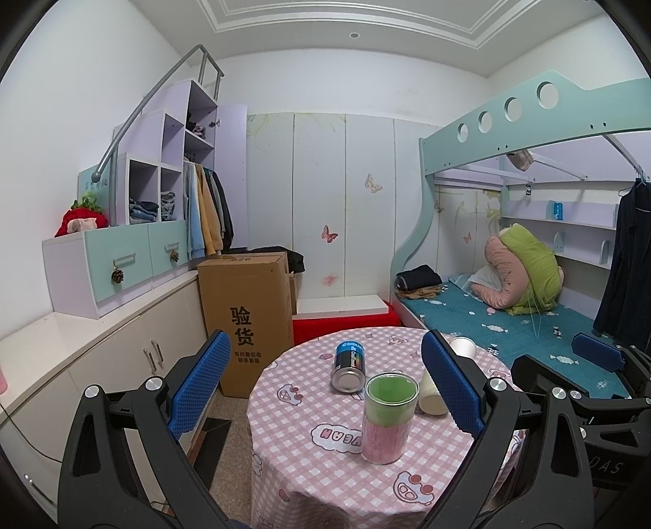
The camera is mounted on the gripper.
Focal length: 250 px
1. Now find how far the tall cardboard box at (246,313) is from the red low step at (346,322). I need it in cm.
68.4 centimetres.
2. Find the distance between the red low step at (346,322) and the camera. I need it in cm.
161.0 centimetres.
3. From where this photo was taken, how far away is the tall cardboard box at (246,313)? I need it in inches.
47.3 inches.
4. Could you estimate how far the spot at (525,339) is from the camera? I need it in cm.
95.7 centimetres.
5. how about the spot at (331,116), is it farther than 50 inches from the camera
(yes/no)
Yes.
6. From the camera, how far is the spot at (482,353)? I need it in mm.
519 millimetres.
